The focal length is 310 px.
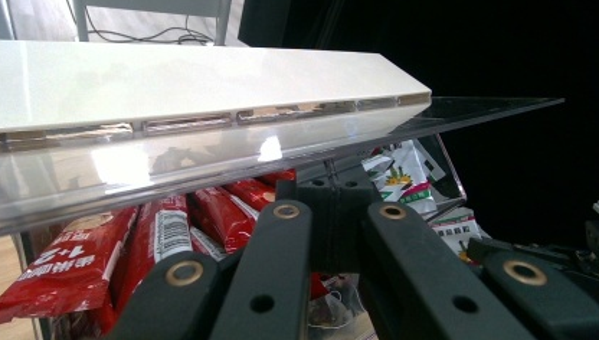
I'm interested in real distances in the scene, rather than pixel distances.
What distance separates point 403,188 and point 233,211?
0.131 meters

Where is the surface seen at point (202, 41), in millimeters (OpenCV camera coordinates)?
(-673, -893, 2157)

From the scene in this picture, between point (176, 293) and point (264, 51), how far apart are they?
7.49 inches

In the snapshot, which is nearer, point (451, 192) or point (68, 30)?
point (451, 192)

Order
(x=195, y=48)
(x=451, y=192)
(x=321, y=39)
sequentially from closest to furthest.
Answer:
(x=195, y=48)
(x=451, y=192)
(x=321, y=39)

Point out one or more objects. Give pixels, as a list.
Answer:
- clear lid (213, 157)

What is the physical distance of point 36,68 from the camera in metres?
0.132

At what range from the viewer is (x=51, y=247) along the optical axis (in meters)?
0.101

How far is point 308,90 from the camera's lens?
7.62 inches

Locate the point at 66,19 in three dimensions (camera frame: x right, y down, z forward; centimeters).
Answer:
(-136.2, -88.2, 182.0)

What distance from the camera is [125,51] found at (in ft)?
0.533

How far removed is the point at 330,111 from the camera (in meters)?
0.200

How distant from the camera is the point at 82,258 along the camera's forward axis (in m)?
0.094

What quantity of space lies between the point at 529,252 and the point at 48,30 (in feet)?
7.402

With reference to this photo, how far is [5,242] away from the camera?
12.21 inches

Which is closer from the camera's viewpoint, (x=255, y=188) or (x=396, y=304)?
(x=396, y=304)

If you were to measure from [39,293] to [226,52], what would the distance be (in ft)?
0.517

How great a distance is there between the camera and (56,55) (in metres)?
0.143
